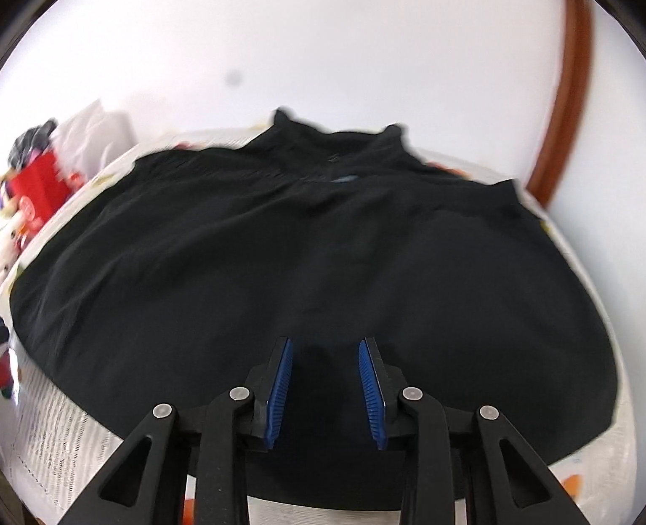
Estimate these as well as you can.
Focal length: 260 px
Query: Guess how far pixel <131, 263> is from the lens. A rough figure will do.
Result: 16 cm
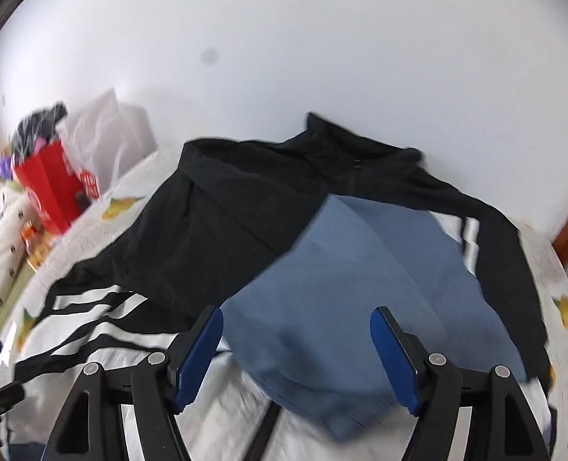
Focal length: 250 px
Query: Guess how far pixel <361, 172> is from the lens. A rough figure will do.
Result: 37 cm
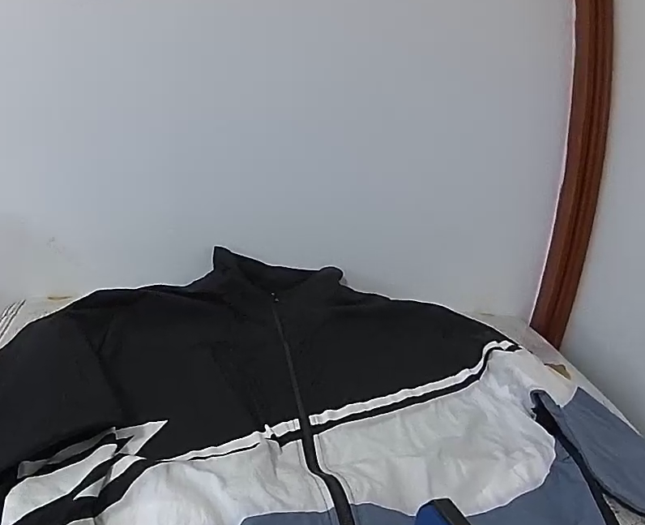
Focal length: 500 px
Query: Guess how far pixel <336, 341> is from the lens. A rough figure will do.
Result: 67 cm
